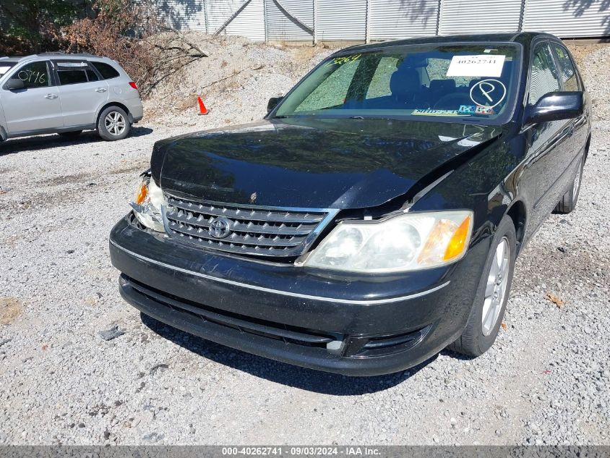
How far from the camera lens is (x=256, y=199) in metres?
2.22

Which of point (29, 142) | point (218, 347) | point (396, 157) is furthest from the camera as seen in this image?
point (29, 142)

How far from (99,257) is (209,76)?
12.6m

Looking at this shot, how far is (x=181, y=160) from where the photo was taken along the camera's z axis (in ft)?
8.61

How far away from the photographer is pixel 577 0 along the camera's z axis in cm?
1344

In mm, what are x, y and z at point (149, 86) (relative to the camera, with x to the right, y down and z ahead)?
(-5035, -4624, 15965)

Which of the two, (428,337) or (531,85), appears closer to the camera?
(428,337)

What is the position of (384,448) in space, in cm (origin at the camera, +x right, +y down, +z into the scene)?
(36, 99, 222)

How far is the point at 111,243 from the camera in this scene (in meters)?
2.79

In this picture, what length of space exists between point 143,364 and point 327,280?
1.41 m

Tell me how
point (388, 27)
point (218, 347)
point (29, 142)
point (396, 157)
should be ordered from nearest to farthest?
point (396, 157)
point (218, 347)
point (29, 142)
point (388, 27)

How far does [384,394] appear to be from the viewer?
8.45ft

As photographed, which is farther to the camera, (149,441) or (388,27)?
(388,27)

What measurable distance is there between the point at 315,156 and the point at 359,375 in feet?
3.50

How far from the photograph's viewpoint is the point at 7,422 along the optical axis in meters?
2.41

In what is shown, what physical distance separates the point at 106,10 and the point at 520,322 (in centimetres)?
1724

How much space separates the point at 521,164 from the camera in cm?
278

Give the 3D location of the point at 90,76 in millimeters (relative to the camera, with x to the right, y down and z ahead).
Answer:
(-4450, -3167, 10207)

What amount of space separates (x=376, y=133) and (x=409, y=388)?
1.43m

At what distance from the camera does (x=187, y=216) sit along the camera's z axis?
2490mm

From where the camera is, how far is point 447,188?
2.22 metres

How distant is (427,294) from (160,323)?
1950 millimetres

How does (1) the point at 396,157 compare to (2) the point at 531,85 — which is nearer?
(1) the point at 396,157
